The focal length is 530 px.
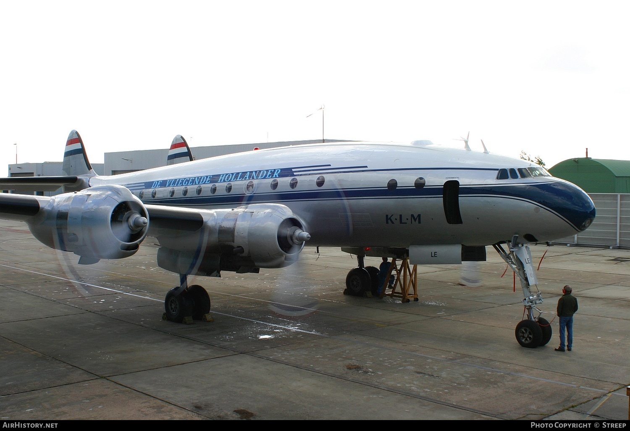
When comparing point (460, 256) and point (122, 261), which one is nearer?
point (460, 256)

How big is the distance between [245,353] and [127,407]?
3094 millimetres

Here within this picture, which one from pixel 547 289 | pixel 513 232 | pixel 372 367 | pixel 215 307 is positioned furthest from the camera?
pixel 547 289

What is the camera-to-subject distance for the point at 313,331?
1188 cm

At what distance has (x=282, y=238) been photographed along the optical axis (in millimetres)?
11445

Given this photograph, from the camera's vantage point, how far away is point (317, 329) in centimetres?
1209

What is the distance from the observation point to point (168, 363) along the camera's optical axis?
31.1 feet

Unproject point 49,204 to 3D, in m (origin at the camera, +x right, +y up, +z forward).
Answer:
(-5.32, 0.22, 10.60)

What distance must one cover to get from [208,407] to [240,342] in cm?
367

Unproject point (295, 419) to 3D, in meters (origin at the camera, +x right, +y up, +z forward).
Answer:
(-0.25, -2.66, 6.93)

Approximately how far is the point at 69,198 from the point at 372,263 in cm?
1713

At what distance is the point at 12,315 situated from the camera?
13.6 meters

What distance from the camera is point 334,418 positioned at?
22.7 feet

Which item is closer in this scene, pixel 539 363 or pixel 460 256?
pixel 539 363

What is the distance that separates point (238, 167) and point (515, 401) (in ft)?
30.3

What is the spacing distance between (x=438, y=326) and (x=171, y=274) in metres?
12.4

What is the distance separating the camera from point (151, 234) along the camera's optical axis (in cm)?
1236

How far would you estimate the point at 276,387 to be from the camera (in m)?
8.18

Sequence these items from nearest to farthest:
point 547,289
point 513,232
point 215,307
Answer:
point 513,232, point 215,307, point 547,289

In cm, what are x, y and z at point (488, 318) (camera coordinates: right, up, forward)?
(436, -258, 1329)

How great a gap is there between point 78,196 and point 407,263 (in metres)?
9.36

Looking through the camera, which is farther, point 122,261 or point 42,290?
point 122,261

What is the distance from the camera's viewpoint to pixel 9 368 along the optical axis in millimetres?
9195
